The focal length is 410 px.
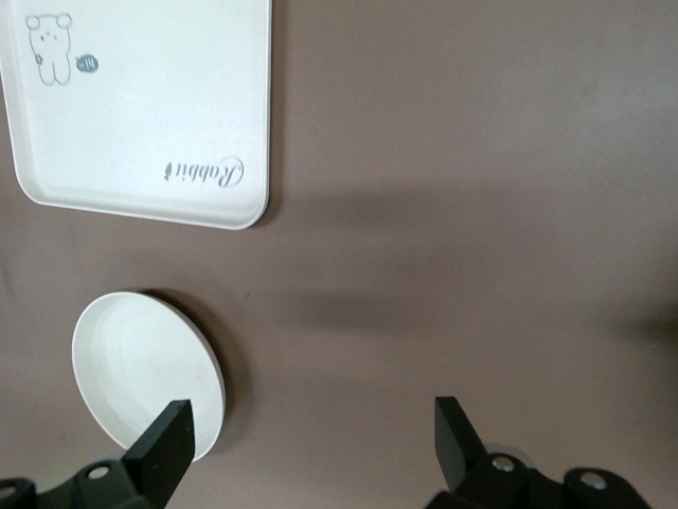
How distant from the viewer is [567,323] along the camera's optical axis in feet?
0.981

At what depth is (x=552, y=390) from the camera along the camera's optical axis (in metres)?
0.314

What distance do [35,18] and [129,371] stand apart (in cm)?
37.1

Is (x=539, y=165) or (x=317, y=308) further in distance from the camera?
(x=317, y=308)

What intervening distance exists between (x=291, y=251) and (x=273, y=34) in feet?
0.577

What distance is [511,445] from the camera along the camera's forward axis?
0.335m

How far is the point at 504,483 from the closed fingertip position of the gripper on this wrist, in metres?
0.084

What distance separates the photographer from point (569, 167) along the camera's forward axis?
0.276 meters

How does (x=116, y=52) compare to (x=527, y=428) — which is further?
(x=116, y=52)

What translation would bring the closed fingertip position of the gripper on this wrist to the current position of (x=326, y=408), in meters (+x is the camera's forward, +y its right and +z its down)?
(0.224, -0.003, 0.085)

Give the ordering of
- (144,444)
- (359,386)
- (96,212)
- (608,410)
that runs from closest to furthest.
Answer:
1. (144,444)
2. (608,410)
3. (359,386)
4. (96,212)

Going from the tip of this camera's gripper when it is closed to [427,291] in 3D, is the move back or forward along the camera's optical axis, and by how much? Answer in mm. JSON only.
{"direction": "forward", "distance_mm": 165}

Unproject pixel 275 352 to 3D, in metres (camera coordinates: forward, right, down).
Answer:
(0.392, -0.063, 0.092)

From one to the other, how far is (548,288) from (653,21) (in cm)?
17.6

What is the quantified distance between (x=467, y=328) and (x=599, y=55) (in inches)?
8.10

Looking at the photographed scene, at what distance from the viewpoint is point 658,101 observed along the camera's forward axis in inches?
9.91

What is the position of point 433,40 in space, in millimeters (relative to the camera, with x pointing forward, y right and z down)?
(285, 65, -151)

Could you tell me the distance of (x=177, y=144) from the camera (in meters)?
0.372

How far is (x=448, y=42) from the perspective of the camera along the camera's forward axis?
283 mm

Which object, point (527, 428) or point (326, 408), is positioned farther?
point (326, 408)

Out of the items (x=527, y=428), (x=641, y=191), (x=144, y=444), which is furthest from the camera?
(x=527, y=428)

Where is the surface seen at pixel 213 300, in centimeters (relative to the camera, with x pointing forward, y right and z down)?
(40.3, -12.6, 4.4)

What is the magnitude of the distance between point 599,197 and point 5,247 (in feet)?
2.019

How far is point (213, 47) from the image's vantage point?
338 millimetres

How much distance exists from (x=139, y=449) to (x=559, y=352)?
11.50 inches

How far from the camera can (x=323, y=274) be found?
14.01 inches

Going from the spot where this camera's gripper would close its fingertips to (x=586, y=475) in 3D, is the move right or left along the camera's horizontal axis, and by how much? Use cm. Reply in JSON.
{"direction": "right", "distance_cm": 6.9}
